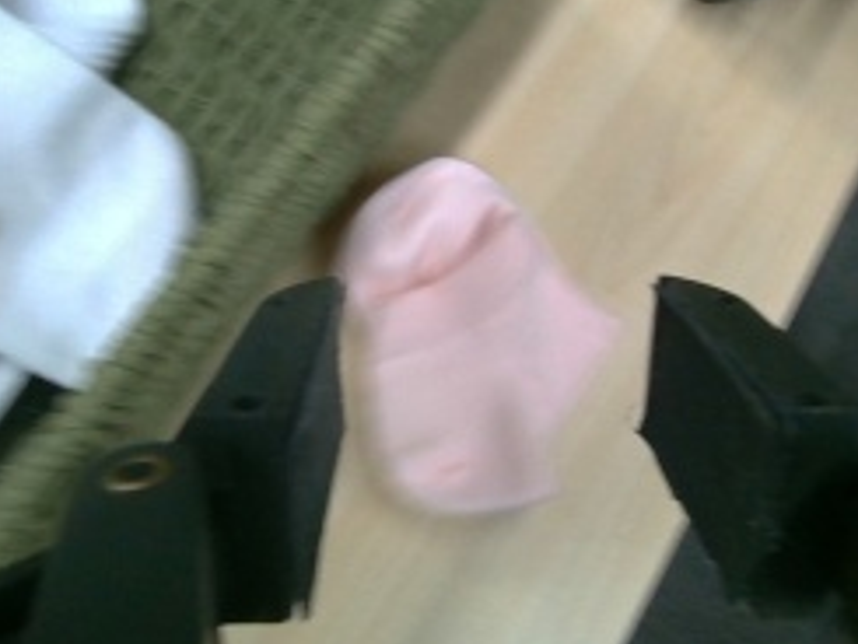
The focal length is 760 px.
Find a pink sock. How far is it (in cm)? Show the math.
Location: (471, 334)
Opposite edges: (460, 163), (507, 510)
Apparent size = √((507 − 460)² + (510 − 163)²) = 350 px
True size ≈ 12.0 cm
Distance = focal length × true size ÷ apparent size = 760 × 12.0 ÷ 350 = 26.1 cm
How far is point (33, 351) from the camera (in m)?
0.20
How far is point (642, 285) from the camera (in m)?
0.29
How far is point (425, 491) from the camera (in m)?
0.25
